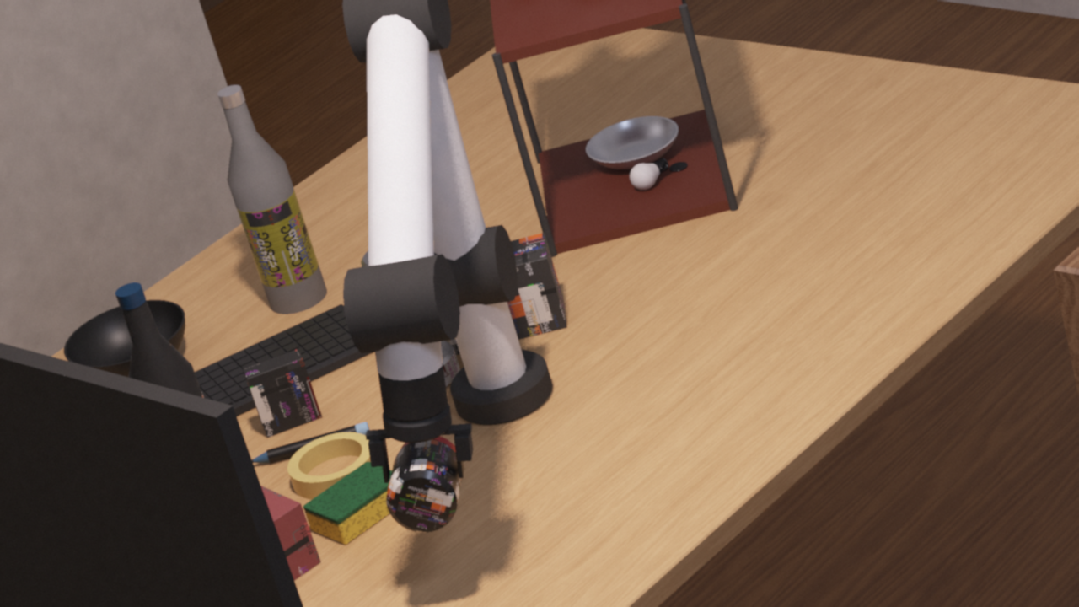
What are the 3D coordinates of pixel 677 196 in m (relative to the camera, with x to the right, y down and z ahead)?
(0.174, -0.136, 3.877)

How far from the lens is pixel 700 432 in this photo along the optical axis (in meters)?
3.396

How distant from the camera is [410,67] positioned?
10.773 ft

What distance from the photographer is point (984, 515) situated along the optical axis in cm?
476.1

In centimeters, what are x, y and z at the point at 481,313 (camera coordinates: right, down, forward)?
(-6.5, 1.1, 347.8)

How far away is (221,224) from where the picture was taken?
547.1 cm

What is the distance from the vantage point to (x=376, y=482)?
11.194ft

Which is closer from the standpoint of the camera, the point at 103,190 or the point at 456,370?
the point at 456,370

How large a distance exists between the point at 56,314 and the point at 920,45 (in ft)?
6.532

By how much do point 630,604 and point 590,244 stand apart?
0.804m

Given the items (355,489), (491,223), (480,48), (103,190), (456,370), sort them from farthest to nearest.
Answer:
(480,48)
(103,190)
(491,223)
(456,370)
(355,489)

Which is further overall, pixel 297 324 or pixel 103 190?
pixel 103 190

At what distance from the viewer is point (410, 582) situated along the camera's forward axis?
10.763ft

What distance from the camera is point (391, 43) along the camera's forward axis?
330.2cm

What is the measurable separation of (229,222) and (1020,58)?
1.670 meters

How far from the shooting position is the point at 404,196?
10.403 feet

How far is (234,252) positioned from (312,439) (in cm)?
58.9
